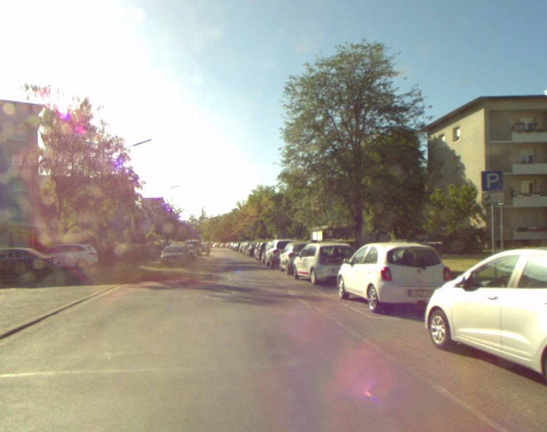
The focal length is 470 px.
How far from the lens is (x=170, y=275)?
74.4ft

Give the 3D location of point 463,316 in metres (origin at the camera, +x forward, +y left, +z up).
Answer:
(6.38, -2.41, -1.33)

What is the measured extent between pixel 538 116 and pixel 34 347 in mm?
46994

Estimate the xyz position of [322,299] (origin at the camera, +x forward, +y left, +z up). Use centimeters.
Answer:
(1347, -126, -241)

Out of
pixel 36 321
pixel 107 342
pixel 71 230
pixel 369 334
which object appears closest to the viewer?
pixel 107 342

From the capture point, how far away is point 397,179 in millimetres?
41142

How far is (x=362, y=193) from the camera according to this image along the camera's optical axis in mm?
38012

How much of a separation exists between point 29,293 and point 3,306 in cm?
314

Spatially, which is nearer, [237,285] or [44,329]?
[44,329]

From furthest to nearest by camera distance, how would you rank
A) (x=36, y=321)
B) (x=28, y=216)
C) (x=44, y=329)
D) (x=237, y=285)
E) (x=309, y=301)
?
(x=28, y=216) → (x=237, y=285) → (x=309, y=301) → (x=36, y=321) → (x=44, y=329)

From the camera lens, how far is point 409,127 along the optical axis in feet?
132

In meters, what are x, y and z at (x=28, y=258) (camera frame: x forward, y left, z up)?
(18.00, 10.25, -1.77)

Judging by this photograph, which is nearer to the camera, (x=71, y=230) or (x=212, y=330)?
(x=212, y=330)

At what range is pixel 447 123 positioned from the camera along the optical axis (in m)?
49.4

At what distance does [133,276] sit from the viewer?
23004 mm

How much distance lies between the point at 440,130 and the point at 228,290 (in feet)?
135

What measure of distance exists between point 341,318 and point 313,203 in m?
35.4

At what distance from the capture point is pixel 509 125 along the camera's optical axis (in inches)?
1694

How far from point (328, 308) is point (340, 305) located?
65 cm

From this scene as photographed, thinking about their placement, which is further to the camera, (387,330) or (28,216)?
(28,216)

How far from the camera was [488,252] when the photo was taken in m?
34.3

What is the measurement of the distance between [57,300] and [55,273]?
5586 mm

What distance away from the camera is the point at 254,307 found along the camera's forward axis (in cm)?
1152
